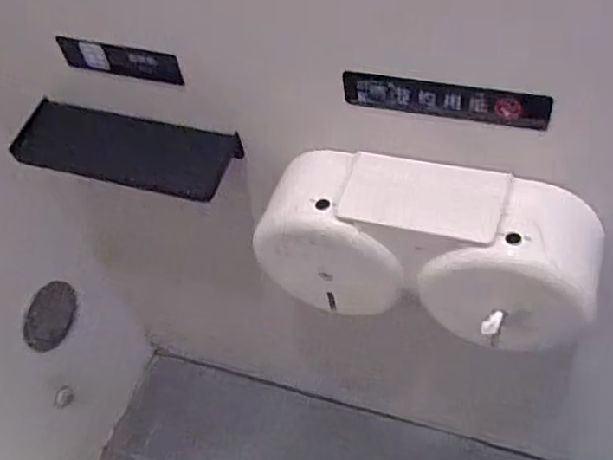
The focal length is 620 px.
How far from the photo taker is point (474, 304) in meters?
0.636

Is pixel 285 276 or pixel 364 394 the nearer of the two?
pixel 285 276

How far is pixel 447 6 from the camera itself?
44.8cm

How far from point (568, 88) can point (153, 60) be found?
1.352 feet

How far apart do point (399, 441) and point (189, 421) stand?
0.405m

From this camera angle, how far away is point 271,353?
3.365 feet

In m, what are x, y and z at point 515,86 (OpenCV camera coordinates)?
(0.180, -0.124, 0.524)

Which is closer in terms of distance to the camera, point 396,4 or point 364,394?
point 396,4

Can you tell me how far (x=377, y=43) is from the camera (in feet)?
1.665

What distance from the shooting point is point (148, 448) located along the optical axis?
117.3 cm

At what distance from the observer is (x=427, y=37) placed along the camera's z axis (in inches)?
19.05

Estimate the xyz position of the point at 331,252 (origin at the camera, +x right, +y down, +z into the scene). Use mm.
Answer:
(26, 24, 646)

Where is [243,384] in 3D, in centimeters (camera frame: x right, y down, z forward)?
(-12.3, 30.5, 123.6)

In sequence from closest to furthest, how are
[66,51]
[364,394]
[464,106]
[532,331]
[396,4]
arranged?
[396,4] < [464,106] < [532,331] < [66,51] < [364,394]

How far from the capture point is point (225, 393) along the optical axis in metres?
1.227

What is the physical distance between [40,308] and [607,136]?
814 millimetres

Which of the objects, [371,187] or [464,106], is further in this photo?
[371,187]

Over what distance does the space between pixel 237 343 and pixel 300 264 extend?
38.9cm

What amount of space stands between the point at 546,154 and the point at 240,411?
853 mm

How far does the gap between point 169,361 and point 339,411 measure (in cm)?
35.0

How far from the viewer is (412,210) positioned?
596mm

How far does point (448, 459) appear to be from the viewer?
113.0 cm

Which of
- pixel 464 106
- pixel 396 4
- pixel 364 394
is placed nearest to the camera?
pixel 396 4
